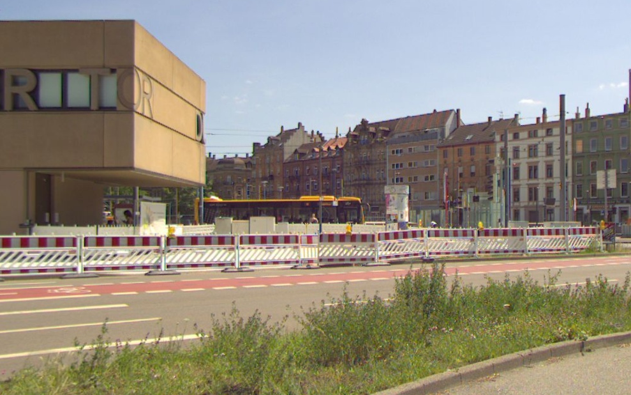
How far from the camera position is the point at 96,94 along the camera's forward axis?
69.8 ft

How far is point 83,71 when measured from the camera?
21377 millimetres

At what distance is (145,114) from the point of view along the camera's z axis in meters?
22.6

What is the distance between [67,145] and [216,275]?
28.8ft

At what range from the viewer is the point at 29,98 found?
21.4 m

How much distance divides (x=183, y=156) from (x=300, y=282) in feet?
47.1

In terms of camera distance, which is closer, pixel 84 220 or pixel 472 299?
pixel 472 299

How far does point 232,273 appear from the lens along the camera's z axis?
1591 centimetres

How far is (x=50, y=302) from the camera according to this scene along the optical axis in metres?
10.9

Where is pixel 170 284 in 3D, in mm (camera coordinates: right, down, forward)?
(-3016, 1749, 13341)

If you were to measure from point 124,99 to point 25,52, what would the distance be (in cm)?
352

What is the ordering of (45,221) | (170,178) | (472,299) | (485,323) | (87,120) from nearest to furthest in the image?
1. (485,323)
2. (472,299)
3. (87,120)
4. (45,221)
5. (170,178)

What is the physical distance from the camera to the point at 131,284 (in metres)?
13.4

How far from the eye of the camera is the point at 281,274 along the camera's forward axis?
1559cm

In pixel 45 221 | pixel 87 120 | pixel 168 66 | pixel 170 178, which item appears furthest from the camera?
pixel 170 178

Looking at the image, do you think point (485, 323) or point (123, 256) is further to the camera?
point (123, 256)

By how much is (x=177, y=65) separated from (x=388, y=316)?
22.1m

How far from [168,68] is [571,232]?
707 inches

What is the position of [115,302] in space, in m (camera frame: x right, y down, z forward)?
(-3.41, 1.72, 10.97)

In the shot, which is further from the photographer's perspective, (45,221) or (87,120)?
(45,221)

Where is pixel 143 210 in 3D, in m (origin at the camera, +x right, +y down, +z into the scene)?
(-6.54, 0.50, 24.51)

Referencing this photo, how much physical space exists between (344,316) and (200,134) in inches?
961

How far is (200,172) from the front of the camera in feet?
97.3
